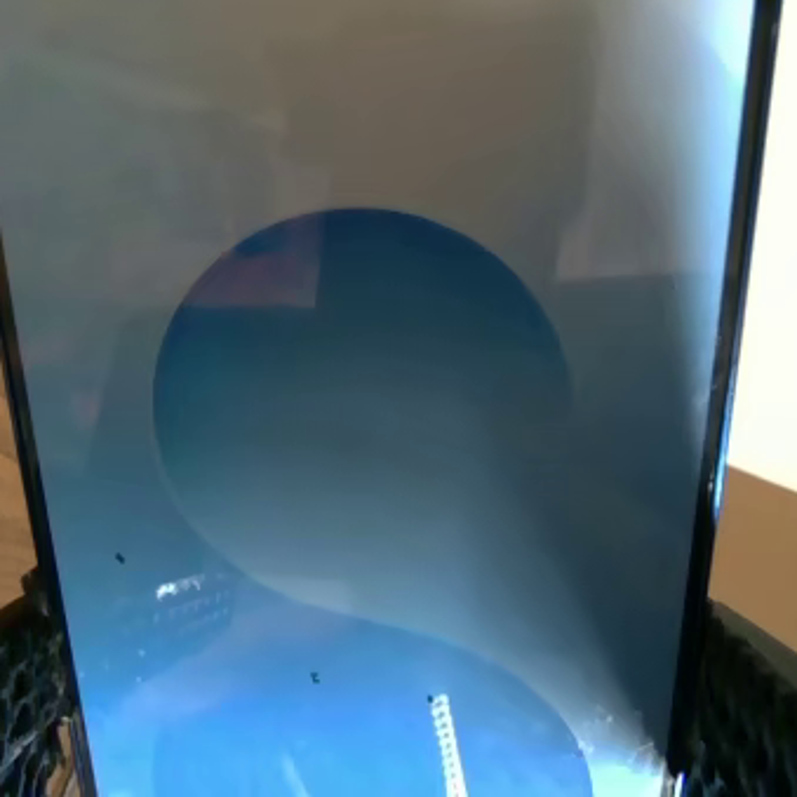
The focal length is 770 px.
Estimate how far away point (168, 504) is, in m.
0.08
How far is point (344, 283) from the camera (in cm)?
7.3
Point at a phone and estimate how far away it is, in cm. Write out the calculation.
Position in the image: (363, 175)
Opposite edges: (5, 373), (729, 373)
Size in the image = 729 − 5 = 724 px
Real size ≈ 7.2 cm
Depth = focal length × real size ÷ size in the image = 770 × 7.2 ÷ 724 = 7.7 cm
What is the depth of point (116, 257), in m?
0.07
